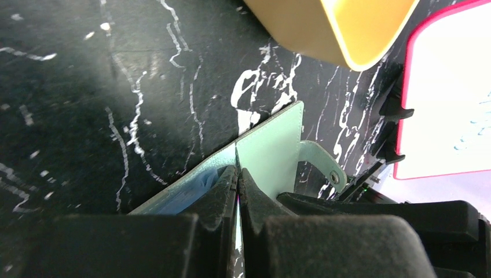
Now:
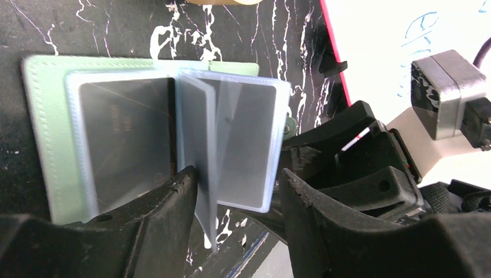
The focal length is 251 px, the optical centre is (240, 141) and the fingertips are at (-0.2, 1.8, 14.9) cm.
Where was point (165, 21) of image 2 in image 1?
[254, 64]
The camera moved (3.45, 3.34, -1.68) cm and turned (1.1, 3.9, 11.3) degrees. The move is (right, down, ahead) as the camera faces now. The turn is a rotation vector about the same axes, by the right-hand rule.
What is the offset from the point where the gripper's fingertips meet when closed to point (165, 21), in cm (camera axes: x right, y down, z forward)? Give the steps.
Match in image 1: (254, 64)
Lens distortion: small
Corrected for the turn = (254, 64) rotated by (-1.1, -3.9, -11.3) degrees = (222, 70)
Parallax in x = 222 − 165 = 57 px
Pixels from centre = 222 − 240 = -18 px
Depth = (focal length × move right − pixels from centre × move ahead) / parallax = (251 × 3.45 − (-18) × (-1.68)) / 57 = (865.95 − 30.24) / 57 = 835.71 / 57 = 14.7 cm
Right of the camera = (x − centre x) × depth / focal length = (165 − 240) × 14.7 / 251 = -4.4 cm
Down from the camera = (y − centre y) × depth / focal length = (21 − 141) × 14.7 / 251 = -7.0 cm
Offset = (right, down, depth) − fingertips = (-4.4, -7.0, 14.7) − (-0.2, 1.8, 14.9) = (-4.2, -8.8, -0.2) cm
Between the fingers? no
